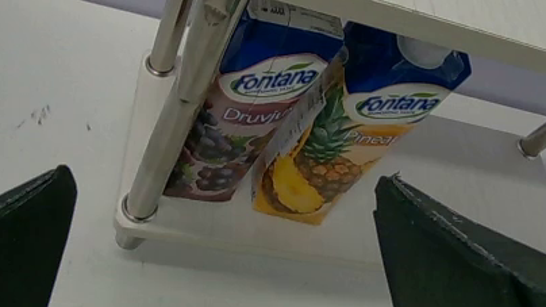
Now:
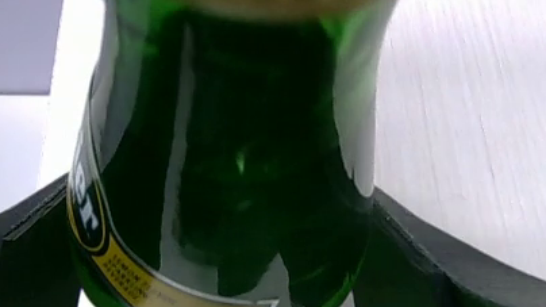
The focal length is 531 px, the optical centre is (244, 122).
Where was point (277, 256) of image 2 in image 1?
out of view
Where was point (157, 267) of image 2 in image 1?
out of view
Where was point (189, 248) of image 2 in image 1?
out of view
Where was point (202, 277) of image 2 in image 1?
out of view
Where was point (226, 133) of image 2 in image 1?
out of view
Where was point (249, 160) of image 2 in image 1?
out of view
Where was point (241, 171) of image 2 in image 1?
out of view
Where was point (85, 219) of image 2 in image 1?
on the gripper
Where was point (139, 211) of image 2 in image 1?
out of view
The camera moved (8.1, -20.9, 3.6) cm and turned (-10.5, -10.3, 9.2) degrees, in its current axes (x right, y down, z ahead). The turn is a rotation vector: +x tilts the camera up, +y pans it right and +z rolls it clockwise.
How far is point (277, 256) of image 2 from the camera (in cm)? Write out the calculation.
Match in image 1: out of view, so can't triangulate
Depth ~ 9.9 cm
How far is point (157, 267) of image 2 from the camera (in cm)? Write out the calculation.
Match in image 1: out of view, so can't triangulate
Depth ~ 10.1 cm
